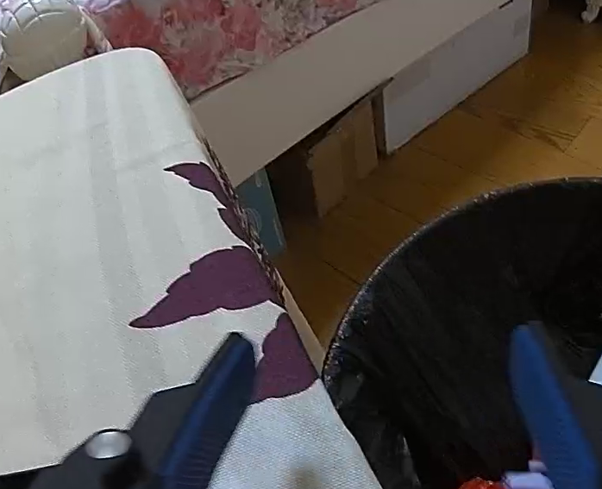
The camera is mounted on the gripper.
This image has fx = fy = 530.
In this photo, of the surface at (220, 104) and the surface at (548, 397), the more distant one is the surface at (220, 104).
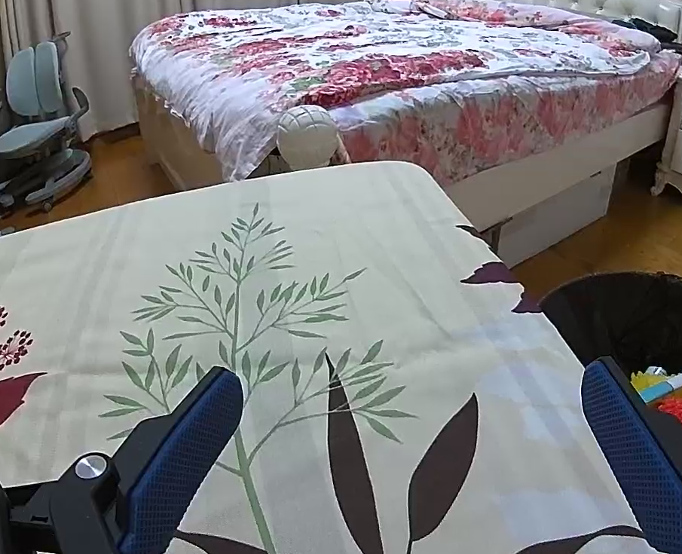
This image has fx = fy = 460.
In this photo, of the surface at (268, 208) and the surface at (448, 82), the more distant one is the surface at (448, 82).
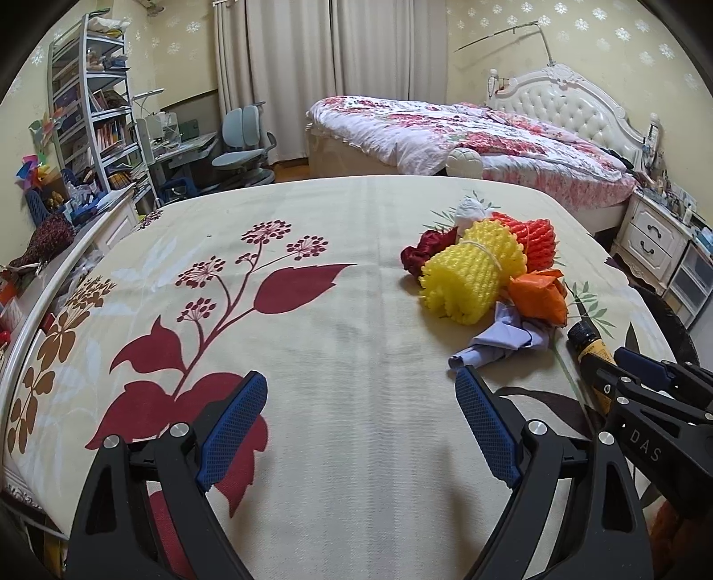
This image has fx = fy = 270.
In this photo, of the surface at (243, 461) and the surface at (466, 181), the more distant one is the surface at (466, 181).
